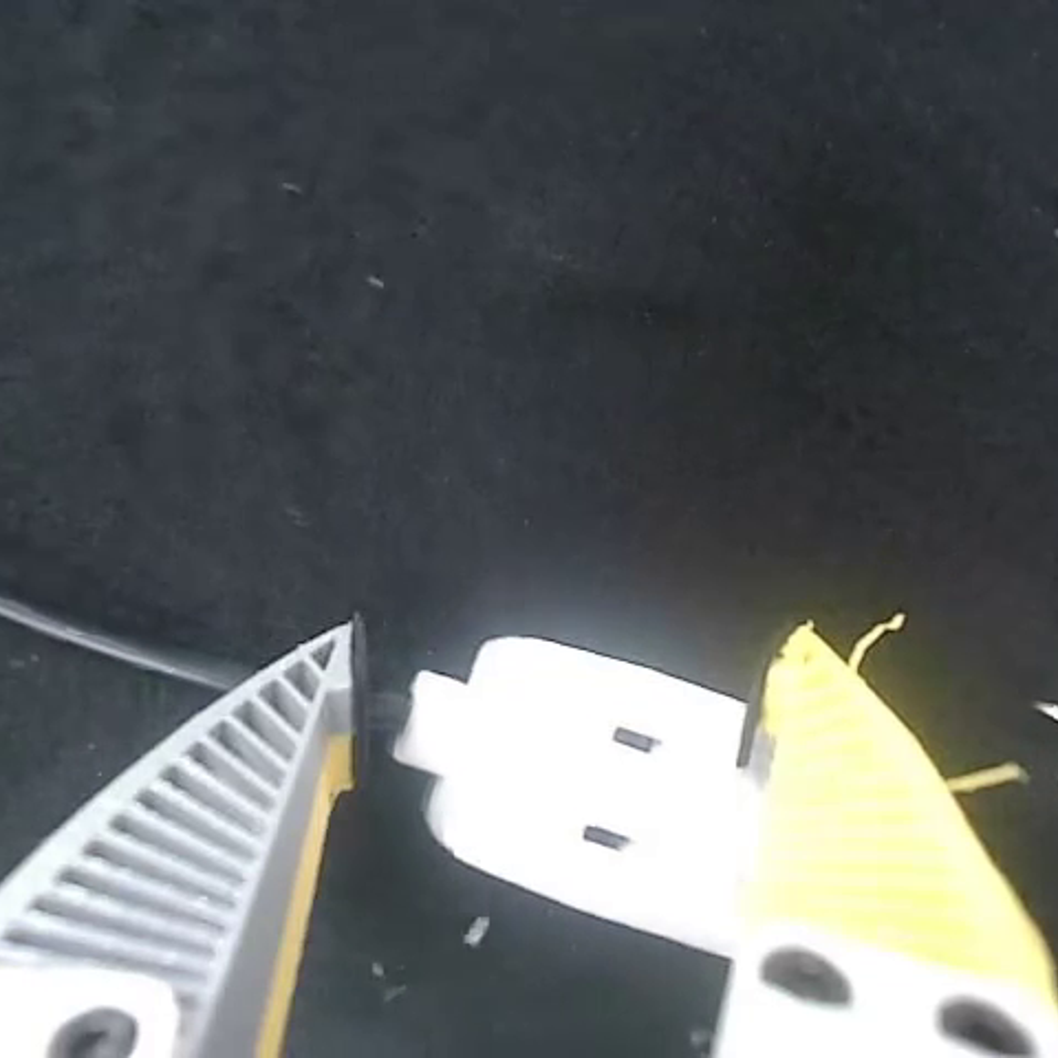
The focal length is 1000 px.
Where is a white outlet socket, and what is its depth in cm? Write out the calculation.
Position in the image: (600, 785)
Edge pixels: (406, 724), (732, 826)
Span in pixels = √((732 − 406)² + (826 − 724)²) = 342 px
Physical span ≈ 4.3 cm
Distance = focal length × physical span ÷ span in pixels = 1000 × 4.3 ÷ 342 = 12.6 cm
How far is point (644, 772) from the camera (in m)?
0.129
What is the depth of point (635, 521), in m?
0.156
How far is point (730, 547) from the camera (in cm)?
15.6
